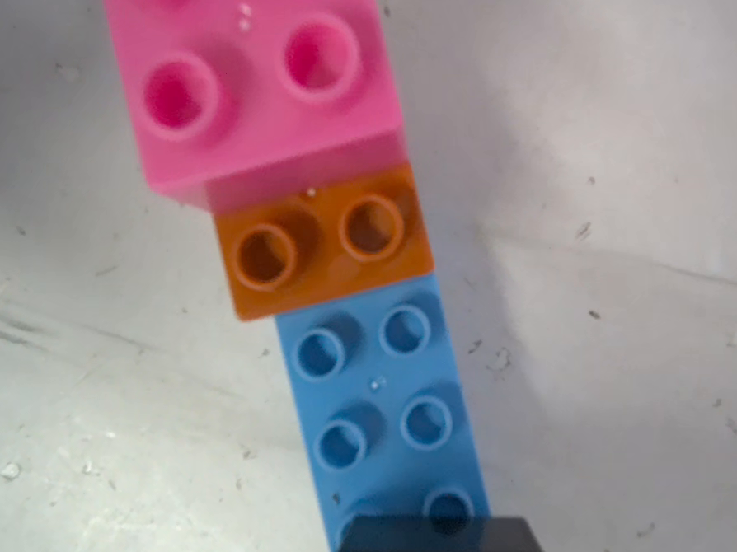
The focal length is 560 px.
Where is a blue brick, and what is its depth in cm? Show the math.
Pixel: (368, 347)
Edge pixels: (302, 431), (462, 394)
Size in pixels = √((462 − 302)² + (431 − 394)²) = 164 px
True size ≈ 2.9 cm
Distance from the camera = focal length × true size / size in pixels = 560 × 2.9 / 164 = 9.9 cm
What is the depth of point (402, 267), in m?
0.089
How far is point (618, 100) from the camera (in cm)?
12.4
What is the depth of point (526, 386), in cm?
12.5
